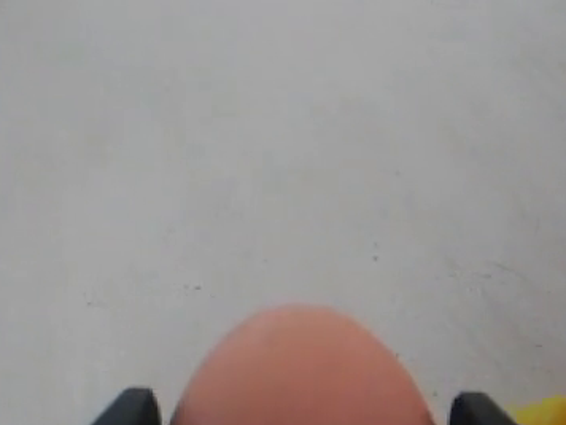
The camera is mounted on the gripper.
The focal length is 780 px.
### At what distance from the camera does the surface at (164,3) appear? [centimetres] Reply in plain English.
The camera is separated from the surface at (164,3) by 41 cm.

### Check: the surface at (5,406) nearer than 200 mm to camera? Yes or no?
No

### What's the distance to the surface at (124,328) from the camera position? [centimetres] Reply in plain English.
The surface at (124,328) has a depth from the camera of 25 cm.

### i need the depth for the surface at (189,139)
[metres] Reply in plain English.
The distance from the camera to the surface at (189,139) is 0.31 m.

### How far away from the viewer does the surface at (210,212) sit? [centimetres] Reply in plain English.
In this image, the depth of the surface at (210,212) is roughly 28 cm.

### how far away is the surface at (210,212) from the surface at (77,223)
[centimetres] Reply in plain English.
Straight-line distance, the surface at (77,223) to the surface at (210,212): 5 cm.

